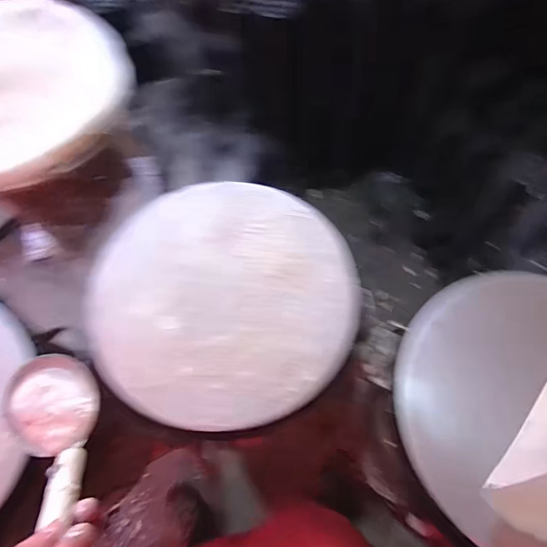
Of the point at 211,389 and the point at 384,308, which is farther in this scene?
the point at 384,308

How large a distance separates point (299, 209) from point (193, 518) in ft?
3.338

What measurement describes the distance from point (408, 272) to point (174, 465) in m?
1.025

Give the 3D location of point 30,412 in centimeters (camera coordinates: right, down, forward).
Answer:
(-23.8, 13.7, 39.3)

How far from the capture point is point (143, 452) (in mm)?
877

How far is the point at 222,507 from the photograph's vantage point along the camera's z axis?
1.179 meters

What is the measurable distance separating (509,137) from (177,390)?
1.218 metres

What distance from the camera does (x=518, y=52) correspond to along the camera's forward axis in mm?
1277

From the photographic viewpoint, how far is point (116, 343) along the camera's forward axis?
0.542 m

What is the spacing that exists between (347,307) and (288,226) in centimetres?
14.7

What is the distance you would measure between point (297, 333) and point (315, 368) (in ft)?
0.178

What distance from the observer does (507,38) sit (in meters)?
1.272

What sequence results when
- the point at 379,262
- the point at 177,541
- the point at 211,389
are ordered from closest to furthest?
the point at 211,389 < the point at 177,541 < the point at 379,262

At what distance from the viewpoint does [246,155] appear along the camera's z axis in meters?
0.616

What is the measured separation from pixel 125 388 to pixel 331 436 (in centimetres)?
65.5

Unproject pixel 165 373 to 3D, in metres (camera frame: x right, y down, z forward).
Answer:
(-0.149, 0.139, 0.552)

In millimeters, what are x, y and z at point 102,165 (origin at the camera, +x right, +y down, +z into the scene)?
(-324, -205, 785)

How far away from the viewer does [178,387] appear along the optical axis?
551 mm

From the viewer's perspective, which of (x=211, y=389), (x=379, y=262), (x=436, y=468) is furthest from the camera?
(x=379, y=262)

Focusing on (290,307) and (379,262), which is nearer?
(290,307)

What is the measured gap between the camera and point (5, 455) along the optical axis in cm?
50.4

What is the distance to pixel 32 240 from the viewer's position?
3.425 ft

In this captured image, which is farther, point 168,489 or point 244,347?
point 168,489
